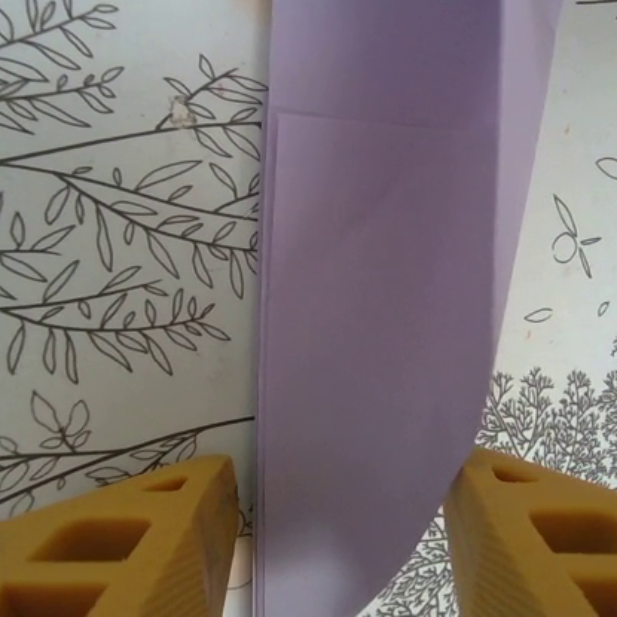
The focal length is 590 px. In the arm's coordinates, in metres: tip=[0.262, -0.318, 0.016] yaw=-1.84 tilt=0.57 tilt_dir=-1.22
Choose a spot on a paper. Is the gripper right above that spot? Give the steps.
Paper: at (408, 8)
Where the gripper would land: (325, 465)
Gap right in the image ≈ 0.014 m
Gap up in the image ≈ 0.073 m
Image right, in the arm's axes = (cos(yaw), sin(yaw)) = (cos(-1.84), sin(-1.84)) = (-0.266, -0.964)
Image up, in the arm's axes = (-sin(yaw), cos(yaw)) = (0.964, -0.266)
Move = gap right * image right + gap up * image up = 0.014 * (-0.266, -0.964) + 0.073 * (0.964, -0.266) = (0.067, -0.033) m
Goal = tip + move = (0.262, -0.318) + (0.067, -0.033) = (0.329, -0.351) m
Length of the move = sqrt(0.067^2 + (-0.033)^2) = 0.075 m
Lined up (within 0.02 m)? 0.075 >= 0.02, so no
